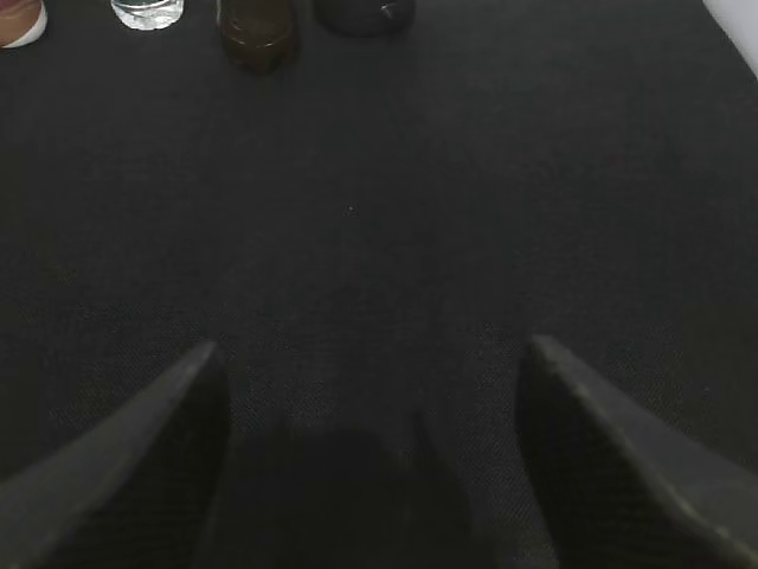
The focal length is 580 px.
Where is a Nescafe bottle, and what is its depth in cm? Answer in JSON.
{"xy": [258, 29], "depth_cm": 35.9}
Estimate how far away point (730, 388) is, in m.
0.27
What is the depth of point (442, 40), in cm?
40.5
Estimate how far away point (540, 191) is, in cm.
32.8
